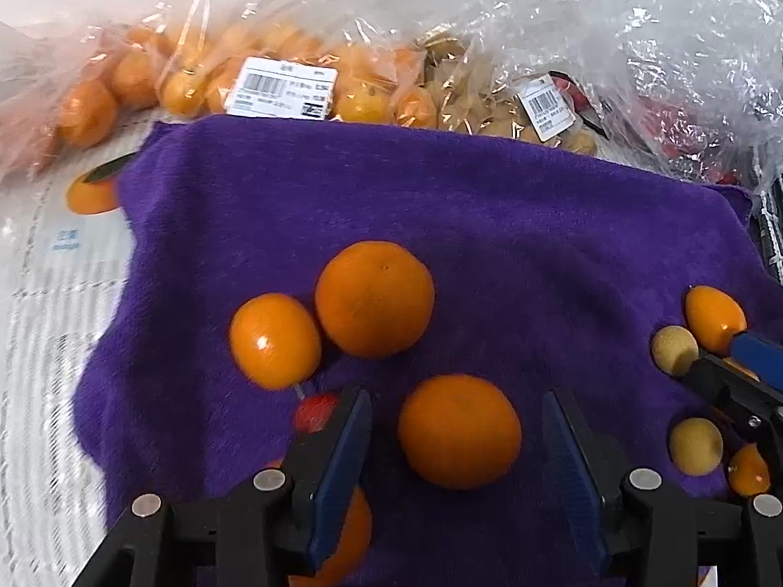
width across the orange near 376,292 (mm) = 41
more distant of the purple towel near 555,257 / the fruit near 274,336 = purple towel
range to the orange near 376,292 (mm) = 142
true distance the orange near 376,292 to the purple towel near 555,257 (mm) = 111
